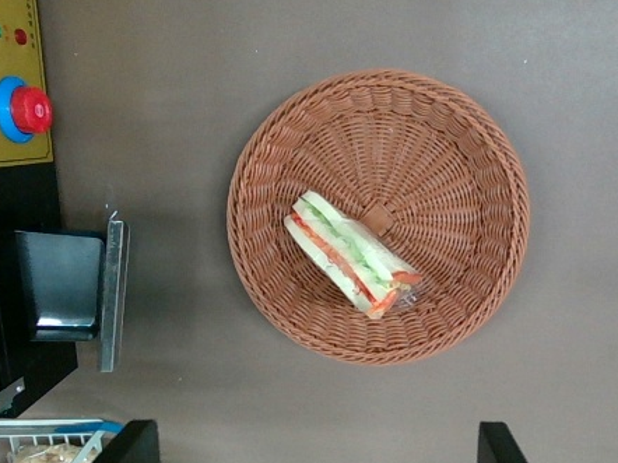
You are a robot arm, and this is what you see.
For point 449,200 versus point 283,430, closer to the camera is point 449,200.
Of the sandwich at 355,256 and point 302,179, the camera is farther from point 302,179.
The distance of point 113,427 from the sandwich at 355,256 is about 15.3 in.
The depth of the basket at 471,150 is 20.8 in.
